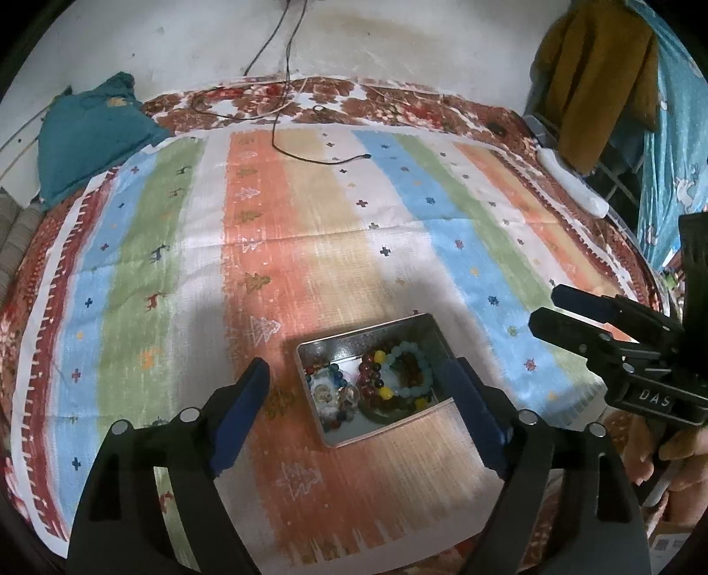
Question: which of the surface at (260, 172) and the surface at (220, 382) does the camera see from farther away
Answer: The farther one is the surface at (260, 172).

Question: Of the surface at (238, 396) and the surface at (499, 382), which one is farther from the camera?
Answer: Farther: the surface at (499, 382)

Question: More than 50cm between the camera and the surface at (342, 317)?
Answer: No.

Question: How far off is the surface at (287, 280) from whoever took this picture?
Answer: About 33.3cm from the camera.

Question: distance from camera to the surface at (218, 427)?
Answer: The depth is 6.9cm.

